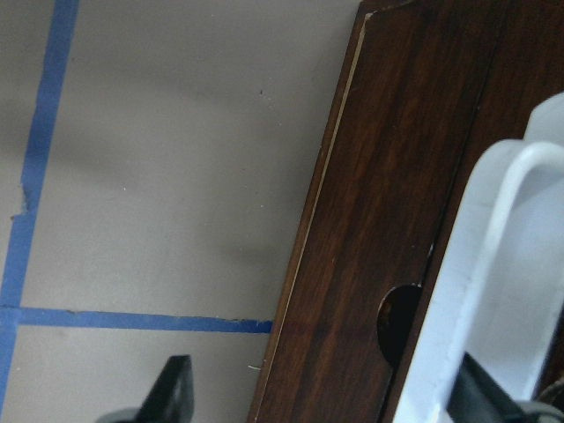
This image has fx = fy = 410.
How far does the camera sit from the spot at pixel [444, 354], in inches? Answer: about 5.0 in
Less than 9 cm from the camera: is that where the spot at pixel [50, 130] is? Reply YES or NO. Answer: NO
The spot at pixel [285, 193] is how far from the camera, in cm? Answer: about 27.4 cm
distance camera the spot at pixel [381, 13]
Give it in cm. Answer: about 24.7 cm
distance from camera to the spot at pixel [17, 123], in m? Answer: about 0.198 m
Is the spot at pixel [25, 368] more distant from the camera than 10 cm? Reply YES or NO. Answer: YES
